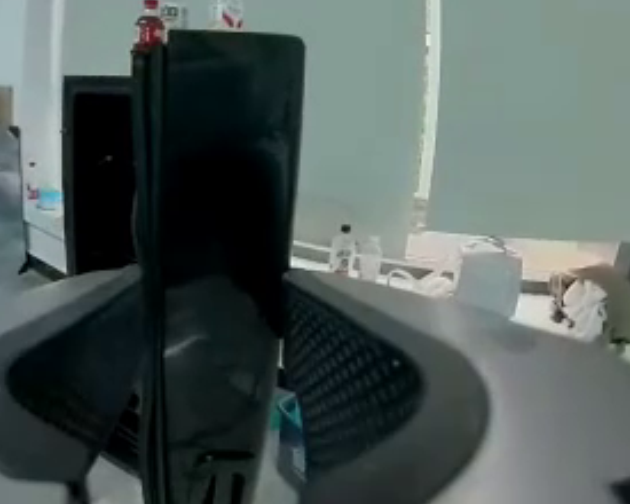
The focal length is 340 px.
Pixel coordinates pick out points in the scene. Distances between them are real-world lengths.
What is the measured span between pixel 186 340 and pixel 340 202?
3.810 feet

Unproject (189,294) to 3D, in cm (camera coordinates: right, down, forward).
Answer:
(-3.6, 1.4, 10.4)

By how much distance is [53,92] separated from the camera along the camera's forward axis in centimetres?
133.0

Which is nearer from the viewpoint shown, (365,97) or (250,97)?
(250,97)

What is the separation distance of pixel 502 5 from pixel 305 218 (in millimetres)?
965

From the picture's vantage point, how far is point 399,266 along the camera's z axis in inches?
51.19

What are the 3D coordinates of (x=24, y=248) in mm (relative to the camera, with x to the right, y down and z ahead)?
(-1501, 109, 1504)

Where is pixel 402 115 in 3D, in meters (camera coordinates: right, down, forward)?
(0.295, -0.414, 1.083)

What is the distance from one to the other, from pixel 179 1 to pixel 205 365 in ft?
2.54

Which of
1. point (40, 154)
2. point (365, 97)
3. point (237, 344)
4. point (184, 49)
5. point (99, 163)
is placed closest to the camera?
point (184, 49)

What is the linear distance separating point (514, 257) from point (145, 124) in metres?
1.25

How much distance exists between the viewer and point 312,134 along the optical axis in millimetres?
1169

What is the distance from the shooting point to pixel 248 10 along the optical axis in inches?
40.26

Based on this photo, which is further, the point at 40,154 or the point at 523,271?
the point at 40,154

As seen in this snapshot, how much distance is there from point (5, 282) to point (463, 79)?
222.2 centimetres

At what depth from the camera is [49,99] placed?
1325 millimetres

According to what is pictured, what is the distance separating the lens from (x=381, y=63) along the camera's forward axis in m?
1.02

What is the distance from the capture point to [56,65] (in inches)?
50.25

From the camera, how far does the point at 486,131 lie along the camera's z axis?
1050 millimetres

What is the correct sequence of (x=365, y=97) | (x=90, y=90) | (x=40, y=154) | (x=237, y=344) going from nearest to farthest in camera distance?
1. (x=237, y=344)
2. (x=90, y=90)
3. (x=365, y=97)
4. (x=40, y=154)

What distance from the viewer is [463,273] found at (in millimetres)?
1178

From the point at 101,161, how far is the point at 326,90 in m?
0.78

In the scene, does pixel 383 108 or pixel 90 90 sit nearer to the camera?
pixel 90 90
